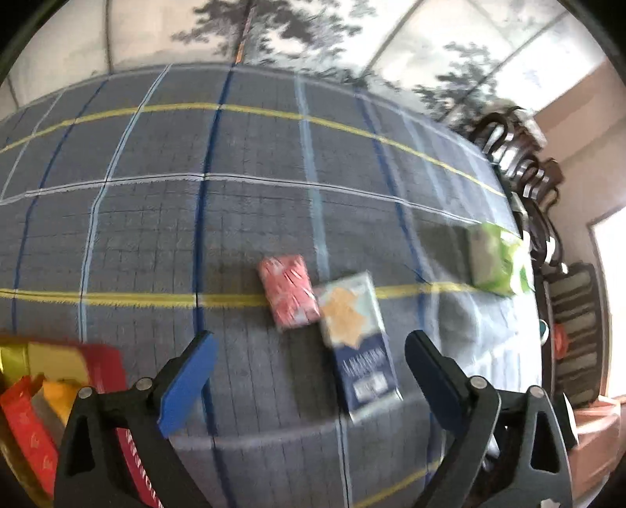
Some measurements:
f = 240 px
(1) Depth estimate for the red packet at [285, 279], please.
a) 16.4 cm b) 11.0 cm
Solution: a
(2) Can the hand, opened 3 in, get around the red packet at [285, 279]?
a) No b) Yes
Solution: b
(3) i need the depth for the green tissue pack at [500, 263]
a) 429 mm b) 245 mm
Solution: b
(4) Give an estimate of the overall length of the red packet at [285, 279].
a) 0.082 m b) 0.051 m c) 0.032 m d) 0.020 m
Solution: b
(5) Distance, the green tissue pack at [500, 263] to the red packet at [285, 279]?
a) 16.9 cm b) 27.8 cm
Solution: b
